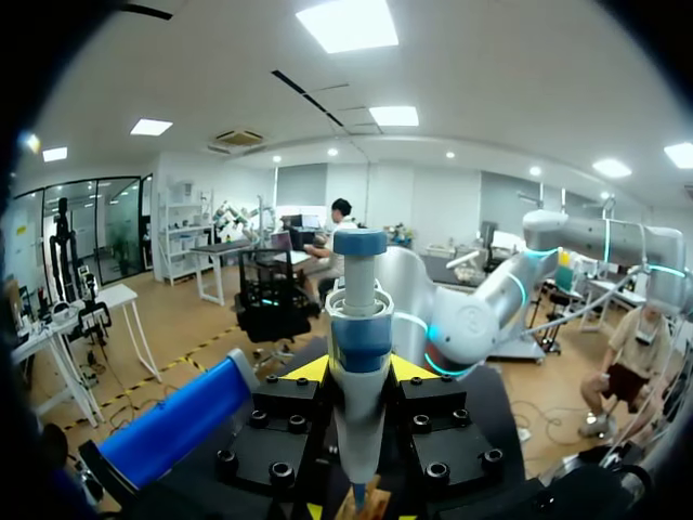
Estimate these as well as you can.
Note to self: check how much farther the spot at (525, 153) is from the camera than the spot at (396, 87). 0.83 metres
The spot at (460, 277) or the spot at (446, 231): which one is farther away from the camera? the spot at (446, 231)
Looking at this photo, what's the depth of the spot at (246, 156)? 4.08 metres
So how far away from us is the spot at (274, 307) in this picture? 1.75 metres
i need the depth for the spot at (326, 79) 1.70 metres
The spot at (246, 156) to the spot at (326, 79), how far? 3.20 metres
